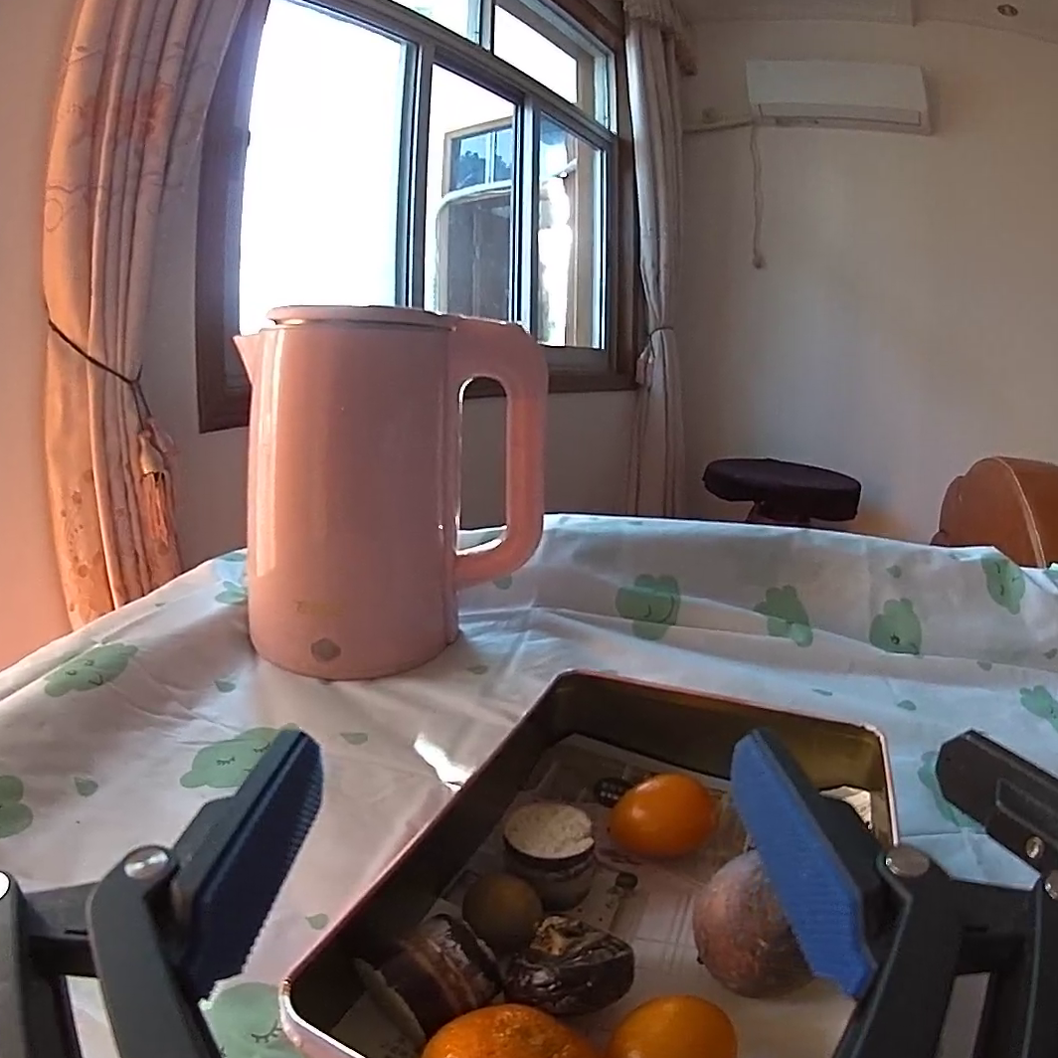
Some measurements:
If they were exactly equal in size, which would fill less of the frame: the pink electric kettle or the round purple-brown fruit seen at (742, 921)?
The pink electric kettle.
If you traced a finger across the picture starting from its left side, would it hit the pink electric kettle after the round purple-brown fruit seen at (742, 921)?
No.
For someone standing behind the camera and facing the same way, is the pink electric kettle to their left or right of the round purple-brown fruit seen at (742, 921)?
Left.
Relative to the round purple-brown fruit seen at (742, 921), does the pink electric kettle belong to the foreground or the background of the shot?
The background.
